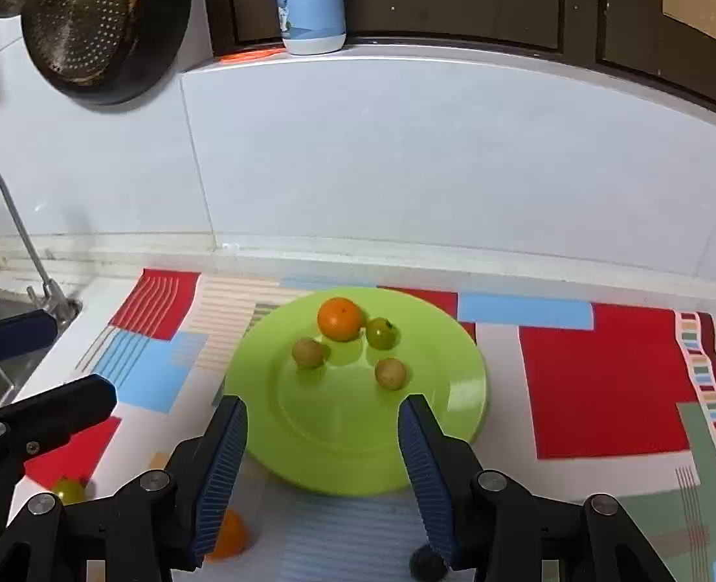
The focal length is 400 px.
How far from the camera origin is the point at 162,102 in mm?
330

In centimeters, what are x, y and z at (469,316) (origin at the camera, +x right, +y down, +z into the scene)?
(11.2, 2.5, 39.0)

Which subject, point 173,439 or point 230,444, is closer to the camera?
point 230,444

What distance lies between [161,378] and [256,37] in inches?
14.02

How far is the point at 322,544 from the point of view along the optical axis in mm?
228

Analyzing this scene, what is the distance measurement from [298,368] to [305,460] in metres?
0.095

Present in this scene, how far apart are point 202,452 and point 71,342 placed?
0.419 meters

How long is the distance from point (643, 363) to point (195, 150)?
1.680ft

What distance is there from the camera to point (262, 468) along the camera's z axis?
0.273 meters

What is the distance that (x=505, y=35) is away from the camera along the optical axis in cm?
31.2

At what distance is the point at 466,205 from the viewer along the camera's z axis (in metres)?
0.365

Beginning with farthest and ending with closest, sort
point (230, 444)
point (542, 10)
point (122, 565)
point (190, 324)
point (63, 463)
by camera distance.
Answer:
1. point (190, 324)
2. point (542, 10)
3. point (63, 463)
4. point (230, 444)
5. point (122, 565)

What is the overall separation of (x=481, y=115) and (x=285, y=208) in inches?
8.37

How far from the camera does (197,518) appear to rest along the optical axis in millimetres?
61

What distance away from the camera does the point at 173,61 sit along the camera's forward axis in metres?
0.303

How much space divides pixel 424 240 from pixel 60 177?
0.462m

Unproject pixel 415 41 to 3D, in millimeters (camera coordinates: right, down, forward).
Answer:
(60, -239, 328)

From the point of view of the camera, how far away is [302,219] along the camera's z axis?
0.402 meters

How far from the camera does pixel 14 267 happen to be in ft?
1.627

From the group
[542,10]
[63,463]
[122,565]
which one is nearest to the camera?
[122,565]

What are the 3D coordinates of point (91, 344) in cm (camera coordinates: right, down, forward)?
(-27.9, 5.6, 35.0)

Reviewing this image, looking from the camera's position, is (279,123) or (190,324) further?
(190,324)

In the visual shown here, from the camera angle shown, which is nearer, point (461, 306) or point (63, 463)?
point (63, 463)
